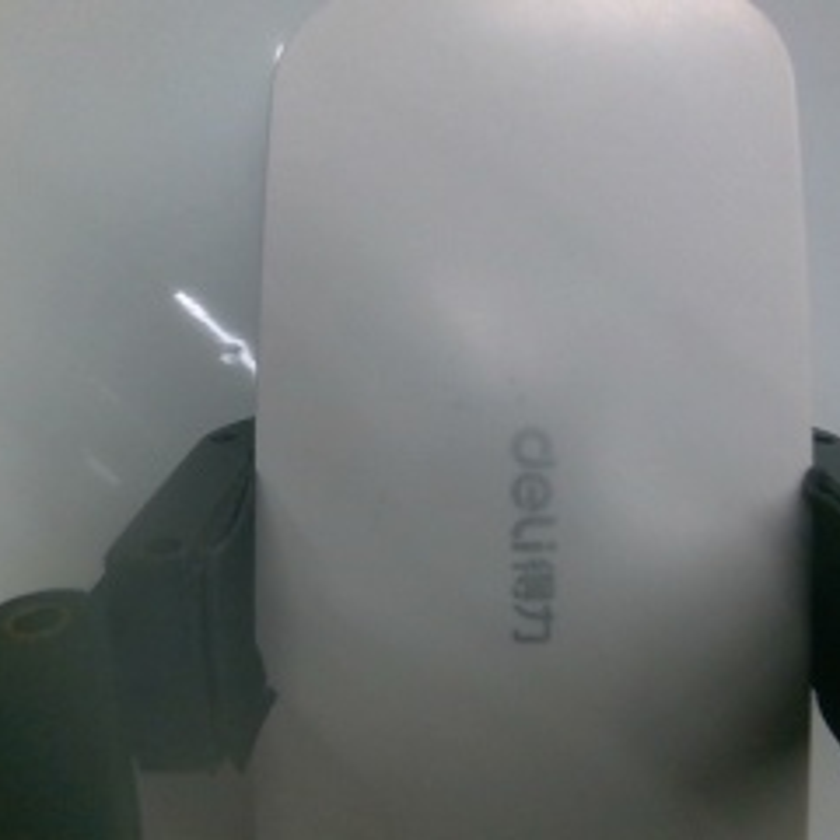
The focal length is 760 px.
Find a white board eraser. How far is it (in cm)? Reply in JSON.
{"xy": [533, 358], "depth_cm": 8.3}
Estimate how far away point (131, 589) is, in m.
0.070
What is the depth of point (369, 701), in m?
0.083
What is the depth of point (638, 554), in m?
0.082
